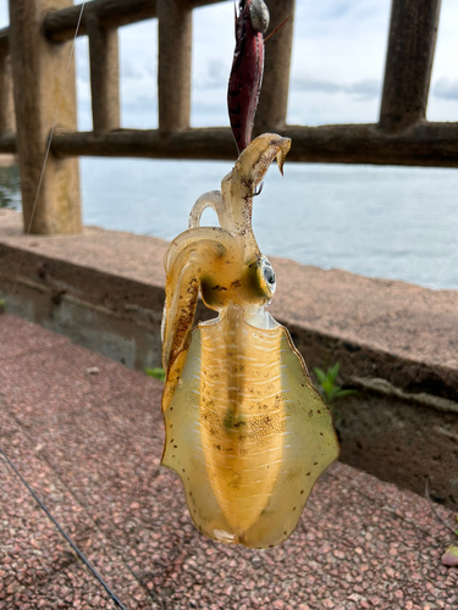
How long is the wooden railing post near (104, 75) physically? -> around 0.31 meters
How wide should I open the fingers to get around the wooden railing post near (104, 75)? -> around 0.07 meters
